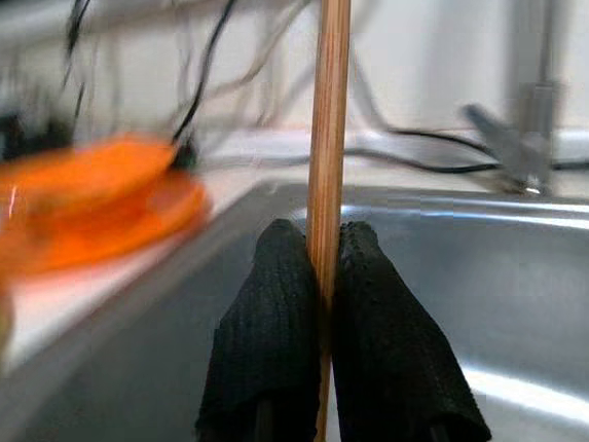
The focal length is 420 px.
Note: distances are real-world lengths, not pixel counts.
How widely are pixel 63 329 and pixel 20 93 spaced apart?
0.58m

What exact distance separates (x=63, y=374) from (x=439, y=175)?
342 millimetres

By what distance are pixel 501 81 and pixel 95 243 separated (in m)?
0.39

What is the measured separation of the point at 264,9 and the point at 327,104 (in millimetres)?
388

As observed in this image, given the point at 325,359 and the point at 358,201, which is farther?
the point at 358,201

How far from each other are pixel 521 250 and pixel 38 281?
388 mm

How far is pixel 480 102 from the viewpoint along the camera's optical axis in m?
0.38

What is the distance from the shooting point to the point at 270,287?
70mm

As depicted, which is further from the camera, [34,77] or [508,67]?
[34,77]

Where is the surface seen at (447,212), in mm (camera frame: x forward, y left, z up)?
(338, -124, 7)

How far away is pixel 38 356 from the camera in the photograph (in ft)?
0.84

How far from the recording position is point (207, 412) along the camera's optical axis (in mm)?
58

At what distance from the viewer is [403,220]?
0.35m

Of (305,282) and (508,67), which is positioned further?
(508,67)

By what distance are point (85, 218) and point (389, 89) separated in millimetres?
307

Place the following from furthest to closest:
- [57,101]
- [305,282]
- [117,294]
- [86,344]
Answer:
[57,101] > [117,294] > [86,344] > [305,282]

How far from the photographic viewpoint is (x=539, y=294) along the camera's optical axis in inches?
12.79

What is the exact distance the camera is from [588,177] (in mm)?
340

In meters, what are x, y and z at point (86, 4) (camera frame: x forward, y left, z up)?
(0.494, 0.255, 0.266)

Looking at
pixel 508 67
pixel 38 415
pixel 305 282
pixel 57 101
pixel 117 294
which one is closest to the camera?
pixel 305 282

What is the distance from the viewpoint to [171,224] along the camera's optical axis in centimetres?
38.2

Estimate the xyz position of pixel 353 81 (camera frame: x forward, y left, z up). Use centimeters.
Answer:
(42.5, -6.0, 14.4)

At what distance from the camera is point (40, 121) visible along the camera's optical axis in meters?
0.65
